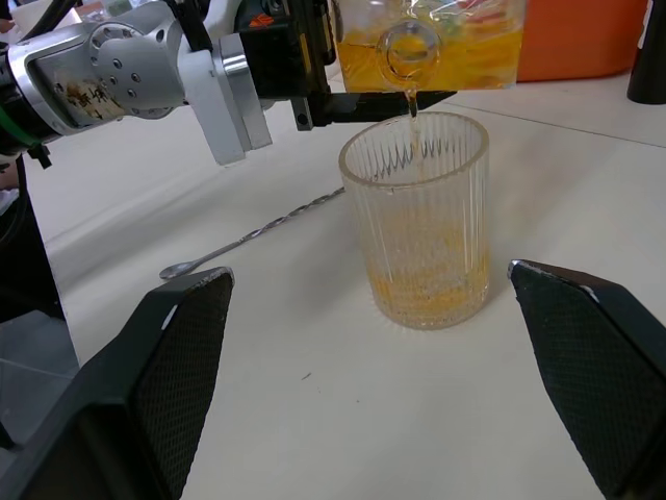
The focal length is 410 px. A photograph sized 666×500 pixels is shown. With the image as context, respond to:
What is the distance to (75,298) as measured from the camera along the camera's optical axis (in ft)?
1.019

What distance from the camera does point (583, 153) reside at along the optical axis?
0.300 metres

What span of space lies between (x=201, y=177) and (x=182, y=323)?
37.6 cm

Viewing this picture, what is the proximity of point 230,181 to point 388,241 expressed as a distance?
254 mm

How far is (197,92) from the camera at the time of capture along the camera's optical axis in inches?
6.32

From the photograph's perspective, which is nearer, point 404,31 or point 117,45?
point 404,31

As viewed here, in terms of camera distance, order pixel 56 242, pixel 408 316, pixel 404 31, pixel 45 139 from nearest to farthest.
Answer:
pixel 404 31
pixel 408 316
pixel 45 139
pixel 56 242

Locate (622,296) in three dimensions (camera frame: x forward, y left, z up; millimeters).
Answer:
(72, -52, -9)

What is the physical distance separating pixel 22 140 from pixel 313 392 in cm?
25.2

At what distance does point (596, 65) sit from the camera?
368 mm

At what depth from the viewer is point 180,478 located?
0.070m

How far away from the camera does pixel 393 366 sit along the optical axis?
207 millimetres

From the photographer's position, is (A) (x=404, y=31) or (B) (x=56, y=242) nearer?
(A) (x=404, y=31)

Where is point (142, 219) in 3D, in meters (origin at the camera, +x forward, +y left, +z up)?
(0.385, 0.181, 0.025)

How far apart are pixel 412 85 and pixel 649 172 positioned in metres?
0.186

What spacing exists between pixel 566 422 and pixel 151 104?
252 mm

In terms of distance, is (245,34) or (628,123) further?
(628,123)

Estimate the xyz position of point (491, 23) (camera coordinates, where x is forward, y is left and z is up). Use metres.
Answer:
(0.175, -0.069, 0.096)

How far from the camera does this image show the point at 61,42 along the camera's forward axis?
0.766 ft

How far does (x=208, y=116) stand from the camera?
0.544ft

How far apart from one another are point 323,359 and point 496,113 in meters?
0.291

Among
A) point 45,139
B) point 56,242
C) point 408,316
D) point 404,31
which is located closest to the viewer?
point 404,31

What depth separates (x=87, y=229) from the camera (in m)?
0.392
